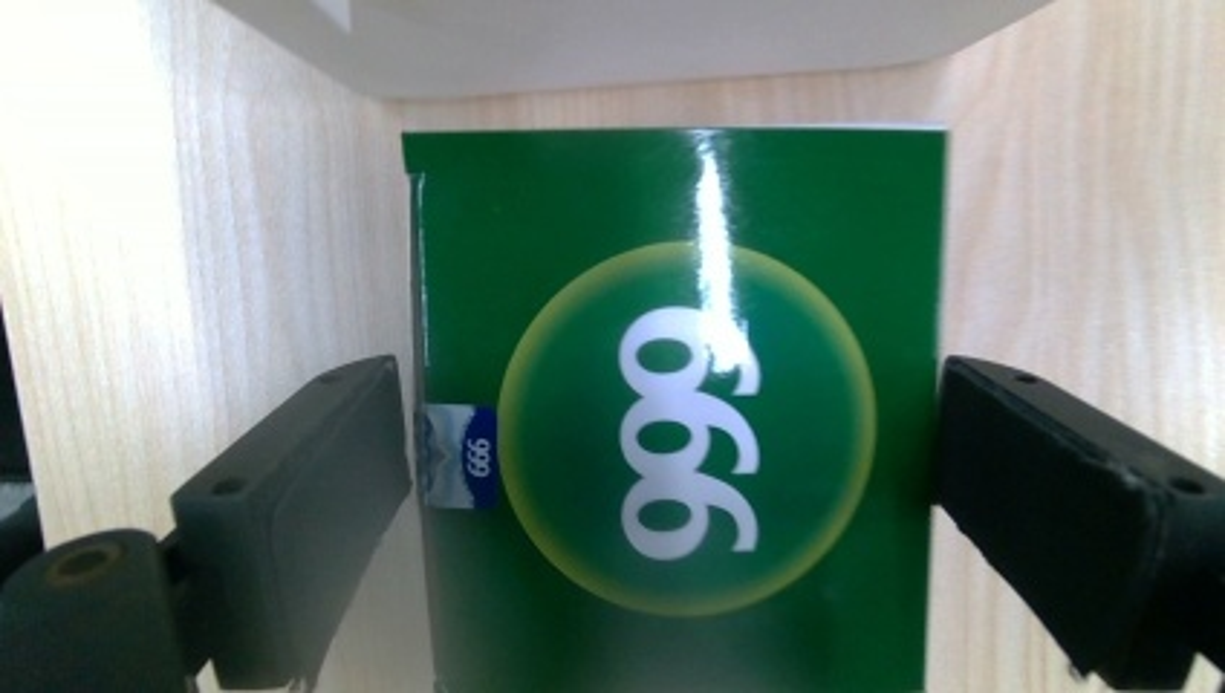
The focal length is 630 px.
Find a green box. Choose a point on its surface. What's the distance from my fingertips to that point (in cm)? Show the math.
Where the fingertips would meet: pixel (661, 382), depth ≈ 11.2 cm
Green box: pixel (677, 278), depth ≈ 7.9 cm
Forward = object depth - fingertip depth = 7.9 - 11.2 = -3.3 cm
Right of the fingertips ≈ -0.1 cm
Down from the fingertips ≈ -1.5 cm
Straight-line distance = sqrt(forward^2 + right^2 + down^2) = sqrt((-3.3)^2 + (-0.1)^2 + (-1.5)^2) = 3.6 cm
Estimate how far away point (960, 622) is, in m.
0.171
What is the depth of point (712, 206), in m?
0.077
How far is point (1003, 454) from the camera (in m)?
0.078
